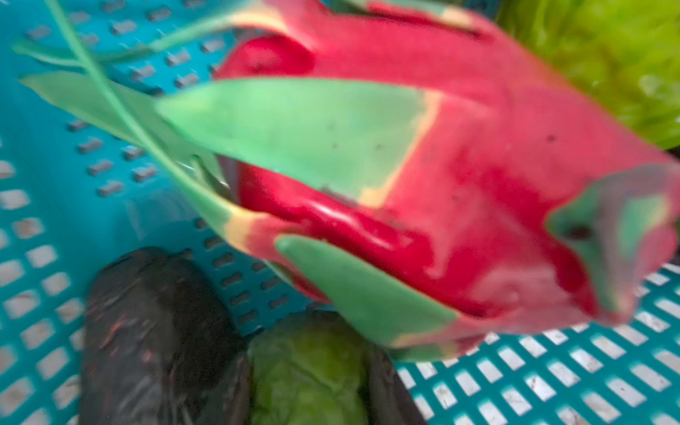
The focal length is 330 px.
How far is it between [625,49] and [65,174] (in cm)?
19.7

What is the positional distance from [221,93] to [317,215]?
32mm

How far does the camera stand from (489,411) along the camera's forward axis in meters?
0.14

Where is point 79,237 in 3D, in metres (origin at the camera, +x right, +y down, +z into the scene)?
(-0.104, 0.009, 0.124)

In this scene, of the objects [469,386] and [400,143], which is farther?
[469,386]

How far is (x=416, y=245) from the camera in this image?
0.07m

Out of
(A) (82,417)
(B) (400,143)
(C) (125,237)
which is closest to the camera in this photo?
(B) (400,143)

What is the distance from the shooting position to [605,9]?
0.10 m

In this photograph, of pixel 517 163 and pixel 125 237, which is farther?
pixel 125 237

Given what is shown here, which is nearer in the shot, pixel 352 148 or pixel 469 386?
pixel 352 148

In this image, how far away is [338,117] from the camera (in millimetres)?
63

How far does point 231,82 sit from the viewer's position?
0.221ft

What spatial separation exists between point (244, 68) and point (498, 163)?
2.21 inches

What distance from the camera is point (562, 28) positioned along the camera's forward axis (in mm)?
109

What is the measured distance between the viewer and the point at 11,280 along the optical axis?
0.10m

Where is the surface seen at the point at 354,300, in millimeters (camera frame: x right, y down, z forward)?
(3, 18, 76)

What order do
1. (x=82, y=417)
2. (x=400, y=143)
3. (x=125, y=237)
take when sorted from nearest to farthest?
(x=400, y=143) < (x=82, y=417) < (x=125, y=237)

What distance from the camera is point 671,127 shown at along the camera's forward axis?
0.11 meters

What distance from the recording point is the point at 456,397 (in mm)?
142

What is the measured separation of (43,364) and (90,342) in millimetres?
14

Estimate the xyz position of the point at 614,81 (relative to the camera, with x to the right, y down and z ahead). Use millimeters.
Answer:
(83, -38, 106)

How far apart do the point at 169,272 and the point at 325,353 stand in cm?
6.9
